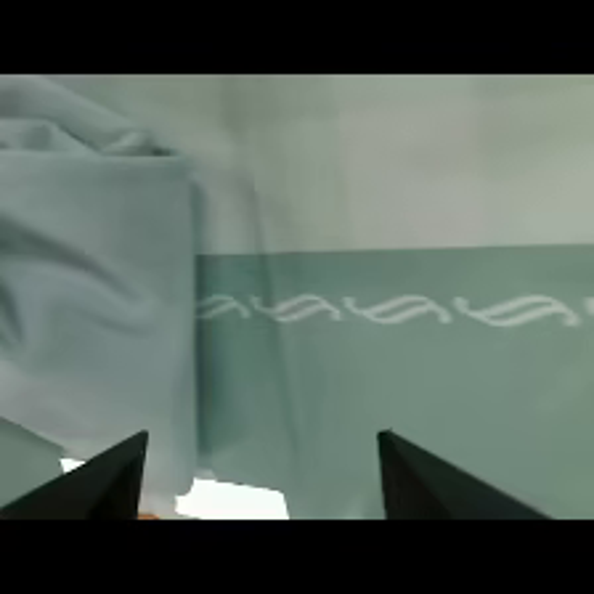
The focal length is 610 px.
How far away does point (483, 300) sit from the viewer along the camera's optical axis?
0.608 feet

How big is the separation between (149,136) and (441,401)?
0.138 metres

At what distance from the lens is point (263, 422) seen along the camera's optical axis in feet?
0.791

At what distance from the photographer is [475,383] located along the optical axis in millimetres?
192

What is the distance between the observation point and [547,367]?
18.0cm

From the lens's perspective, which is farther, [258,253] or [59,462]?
[59,462]

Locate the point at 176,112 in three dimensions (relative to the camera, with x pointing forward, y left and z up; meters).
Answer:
(0.211, 0.028, 0.076)

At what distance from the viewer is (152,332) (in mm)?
249

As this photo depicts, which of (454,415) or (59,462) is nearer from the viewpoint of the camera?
(454,415)

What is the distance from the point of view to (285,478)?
24.6cm

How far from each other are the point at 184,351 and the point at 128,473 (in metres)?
0.080

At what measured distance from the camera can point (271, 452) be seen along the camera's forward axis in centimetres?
24.4

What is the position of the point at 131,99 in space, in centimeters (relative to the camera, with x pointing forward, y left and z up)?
(21.8, 4.5, 8.3)

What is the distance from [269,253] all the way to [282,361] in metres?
0.041

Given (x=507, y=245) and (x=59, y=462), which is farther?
(x=59, y=462)

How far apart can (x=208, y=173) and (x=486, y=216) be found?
95 mm

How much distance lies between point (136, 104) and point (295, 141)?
0.206 feet

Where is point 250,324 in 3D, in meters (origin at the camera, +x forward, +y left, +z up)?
(0.228, 0.003, 0.002)

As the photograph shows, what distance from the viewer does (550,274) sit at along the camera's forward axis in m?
0.174

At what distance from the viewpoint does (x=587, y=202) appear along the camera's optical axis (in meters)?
0.163

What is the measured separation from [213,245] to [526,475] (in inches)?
5.16
